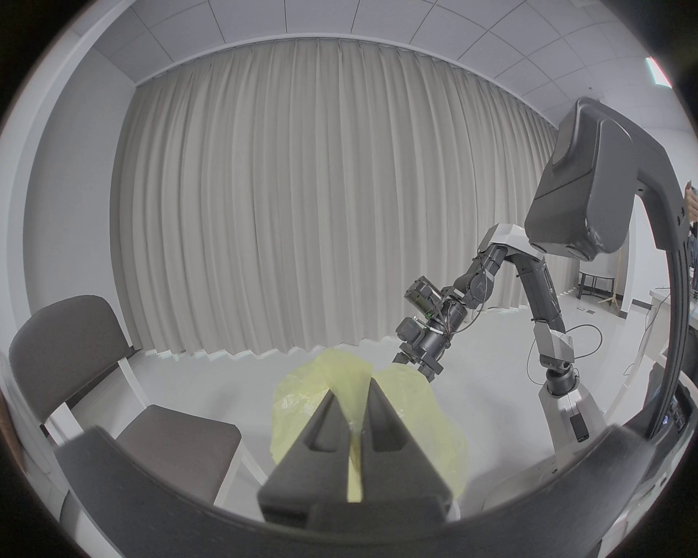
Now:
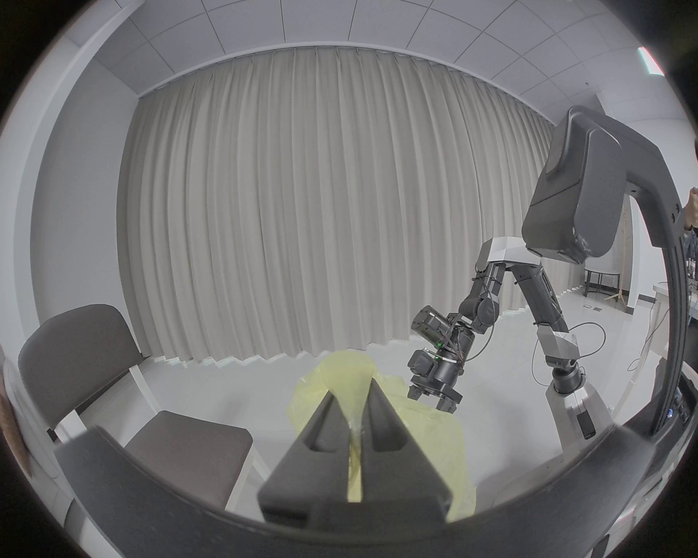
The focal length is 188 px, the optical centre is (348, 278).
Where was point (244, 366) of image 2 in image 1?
[235, 361]
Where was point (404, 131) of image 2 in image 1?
[403, 126]
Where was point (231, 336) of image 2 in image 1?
[223, 330]
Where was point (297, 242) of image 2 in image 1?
[290, 235]
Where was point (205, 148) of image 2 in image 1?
[200, 138]
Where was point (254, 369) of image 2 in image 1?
[245, 363]
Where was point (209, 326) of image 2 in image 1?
[201, 319]
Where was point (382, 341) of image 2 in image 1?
[375, 337]
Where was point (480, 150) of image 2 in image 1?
[478, 149]
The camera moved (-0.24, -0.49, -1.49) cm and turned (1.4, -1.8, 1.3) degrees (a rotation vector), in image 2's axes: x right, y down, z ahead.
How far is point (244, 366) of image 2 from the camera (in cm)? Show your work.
Same point in image 1: (235, 361)
Lens distortion: too large to triangulate
Depth ≈ 134.2 cm
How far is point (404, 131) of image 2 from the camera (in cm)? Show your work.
Same point in image 1: (403, 126)
Lens distortion: too large to triangulate
Depth ≈ 119.0 cm
